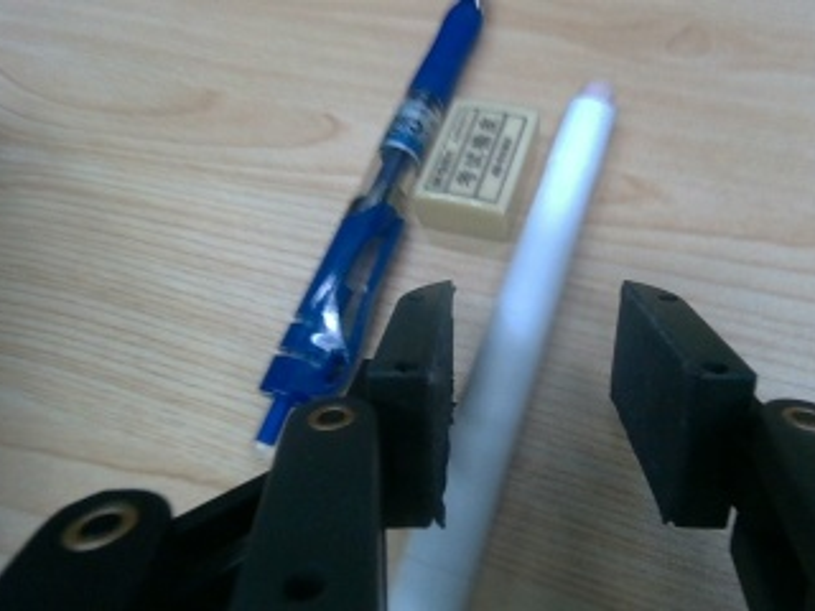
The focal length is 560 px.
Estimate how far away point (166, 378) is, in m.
0.12
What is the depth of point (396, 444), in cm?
7.3
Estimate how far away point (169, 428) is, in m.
0.12
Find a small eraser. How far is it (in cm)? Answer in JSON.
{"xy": [477, 154], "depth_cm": 13.0}
